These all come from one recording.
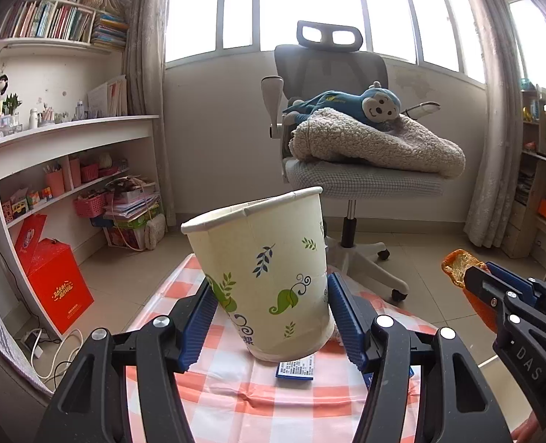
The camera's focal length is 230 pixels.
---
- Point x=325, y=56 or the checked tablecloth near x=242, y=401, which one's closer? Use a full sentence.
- Between the checked tablecloth near x=242, y=401 and point x=325, y=56, the one closer to the camera is the checked tablecloth near x=242, y=401.
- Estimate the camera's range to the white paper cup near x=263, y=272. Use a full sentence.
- The estimated depth of the white paper cup near x=263, y=272 from the camera is 87 mm.
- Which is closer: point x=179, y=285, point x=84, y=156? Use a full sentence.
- In the comparison between point x=179, y=285 and point x=84, y=156, the closer to the camera is point x=179, y=285.
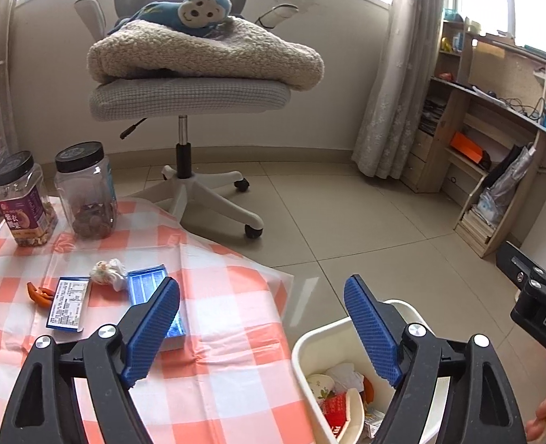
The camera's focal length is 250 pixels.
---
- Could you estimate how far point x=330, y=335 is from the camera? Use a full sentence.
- Along the camera's viewing axis, point x=330, y=335 is 323 mm out.
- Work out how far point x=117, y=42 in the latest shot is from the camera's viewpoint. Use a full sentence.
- Point x=117, y=42 in the latest shot lies at roughly 315 mm from the camera.
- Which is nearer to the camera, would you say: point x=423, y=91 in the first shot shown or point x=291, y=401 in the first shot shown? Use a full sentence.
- Between point x=291, y=401 in the first shot shown and point x=423, y=91 in the first shot shown, the nearer to the camera turns out to be point x=291, y=401 in the first shot shown.
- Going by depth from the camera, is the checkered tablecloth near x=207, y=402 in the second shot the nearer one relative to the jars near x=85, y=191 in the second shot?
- yes
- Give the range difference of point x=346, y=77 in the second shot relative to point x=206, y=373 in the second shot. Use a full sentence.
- Seen from the camera, point x=346, y=77 in the second shot lies further off than point x=206, y=373 in the second shot by about 961 mm.
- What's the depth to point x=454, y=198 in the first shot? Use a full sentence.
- Point x=454, y=198 in the first shot sits 1148 mm from the camera.
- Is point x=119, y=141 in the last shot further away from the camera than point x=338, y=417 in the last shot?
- yes
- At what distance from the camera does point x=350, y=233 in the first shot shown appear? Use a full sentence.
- Relative to the camera, point x=350, y=233 in the first shot shown sits at a depth of 825 mm.
